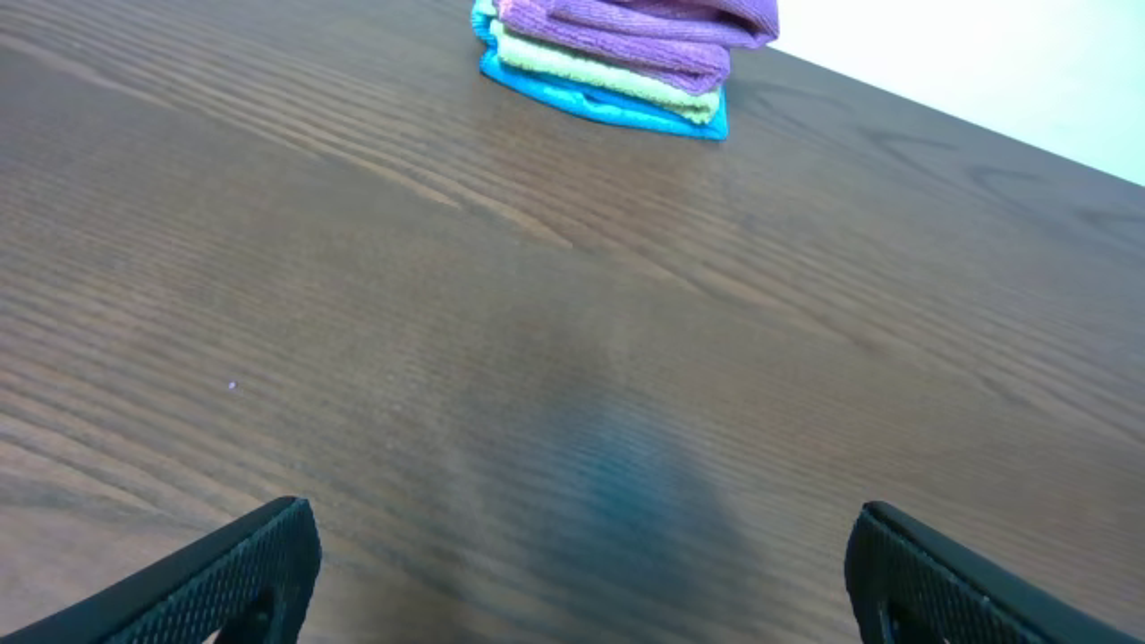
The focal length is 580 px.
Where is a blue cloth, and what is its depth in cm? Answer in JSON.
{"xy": [610, 108], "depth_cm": 38.0}
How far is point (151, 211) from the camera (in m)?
0.26
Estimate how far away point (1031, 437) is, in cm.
30.3
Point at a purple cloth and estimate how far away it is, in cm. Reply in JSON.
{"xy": [666, 36], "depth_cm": 35.1}
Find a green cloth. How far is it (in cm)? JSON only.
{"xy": [526, 54], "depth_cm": 35.7}
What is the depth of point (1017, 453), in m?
0.29
